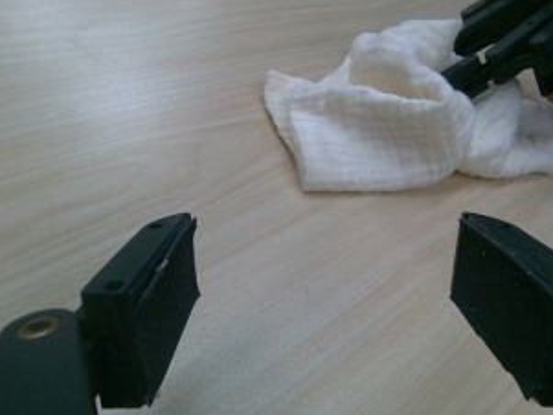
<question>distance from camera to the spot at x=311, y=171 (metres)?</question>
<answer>0.201 meters</answer>
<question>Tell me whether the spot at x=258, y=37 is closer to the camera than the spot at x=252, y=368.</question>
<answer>No</answer>
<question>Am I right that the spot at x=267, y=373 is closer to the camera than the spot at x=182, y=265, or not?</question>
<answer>No</answer>
